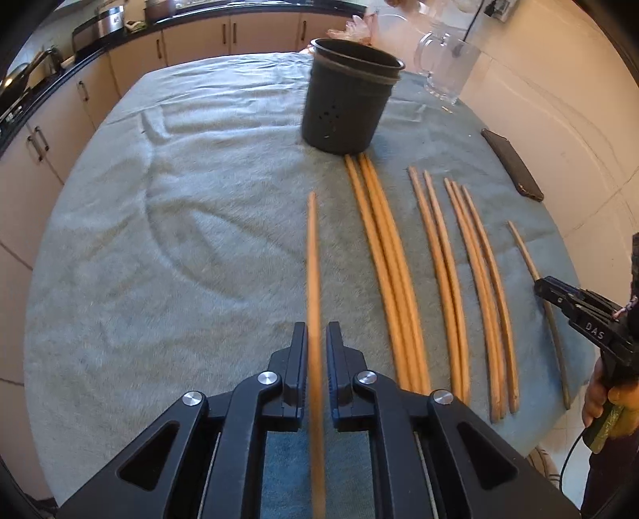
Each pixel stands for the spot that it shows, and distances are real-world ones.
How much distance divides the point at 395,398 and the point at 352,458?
0.087m

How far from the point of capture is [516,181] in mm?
275

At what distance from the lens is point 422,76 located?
42.2cm

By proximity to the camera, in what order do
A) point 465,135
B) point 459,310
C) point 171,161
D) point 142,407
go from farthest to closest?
point 465,135 → point 171,161 → point 459,310 → point 142,407

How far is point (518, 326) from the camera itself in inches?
6.61

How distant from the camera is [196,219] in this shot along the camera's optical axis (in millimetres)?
165

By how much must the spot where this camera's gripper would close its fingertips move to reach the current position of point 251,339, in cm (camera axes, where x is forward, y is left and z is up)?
(0.6, 3.9, -0.8)

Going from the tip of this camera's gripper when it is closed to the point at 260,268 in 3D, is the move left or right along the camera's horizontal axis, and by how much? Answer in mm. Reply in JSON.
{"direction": "left", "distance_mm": 37}

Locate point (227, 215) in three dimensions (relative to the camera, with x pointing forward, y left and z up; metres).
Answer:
(0.171, 0.067, 0.037)

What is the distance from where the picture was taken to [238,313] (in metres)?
0.142

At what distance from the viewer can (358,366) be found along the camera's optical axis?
86 mm

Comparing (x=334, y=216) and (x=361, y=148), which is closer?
(x=334, y=216)

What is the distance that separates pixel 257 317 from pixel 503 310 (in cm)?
20.0

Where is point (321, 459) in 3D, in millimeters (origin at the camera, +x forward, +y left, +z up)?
(106, -2, -108)

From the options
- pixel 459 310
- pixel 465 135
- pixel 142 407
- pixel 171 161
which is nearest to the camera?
pixel 142 407

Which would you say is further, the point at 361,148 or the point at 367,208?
the point at 361,148

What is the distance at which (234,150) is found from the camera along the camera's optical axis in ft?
0.667

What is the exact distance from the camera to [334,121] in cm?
18.6

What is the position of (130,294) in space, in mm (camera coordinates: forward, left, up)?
(132, 129, -19)

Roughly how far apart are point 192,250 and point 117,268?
0.065m

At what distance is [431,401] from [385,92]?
213mm

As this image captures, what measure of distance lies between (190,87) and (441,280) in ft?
1.357

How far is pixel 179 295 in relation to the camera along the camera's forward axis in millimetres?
140

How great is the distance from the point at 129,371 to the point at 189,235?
0.342 feet

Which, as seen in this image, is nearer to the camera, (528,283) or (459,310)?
(459,310)

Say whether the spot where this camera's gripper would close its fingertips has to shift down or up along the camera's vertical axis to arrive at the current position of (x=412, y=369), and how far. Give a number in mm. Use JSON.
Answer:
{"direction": "down", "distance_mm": 30}

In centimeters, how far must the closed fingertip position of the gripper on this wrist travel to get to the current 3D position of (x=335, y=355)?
4.3
